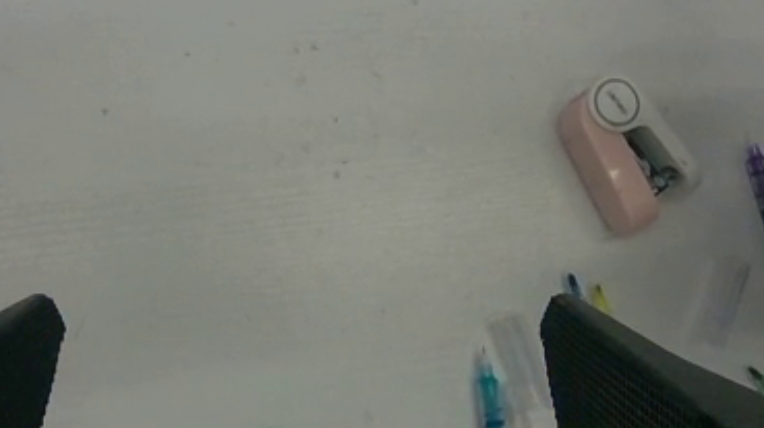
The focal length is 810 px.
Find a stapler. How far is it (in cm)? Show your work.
Position in the image: (628, 156)
Opposite edges: (581, 96), (657, 201)
Size in pixels = √((657 - 581)² + (201 - 96)²) = 130 px
Actual size ≈ 5.6 cm
Depth = focal length · actual size / size in pixels = 810 · 5.6 / 130 = 34.9 cm
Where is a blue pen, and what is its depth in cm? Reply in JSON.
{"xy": [491, 393], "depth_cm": 34.2}
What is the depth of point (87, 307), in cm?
32.4
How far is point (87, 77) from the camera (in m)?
0.339
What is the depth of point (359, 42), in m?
0.361
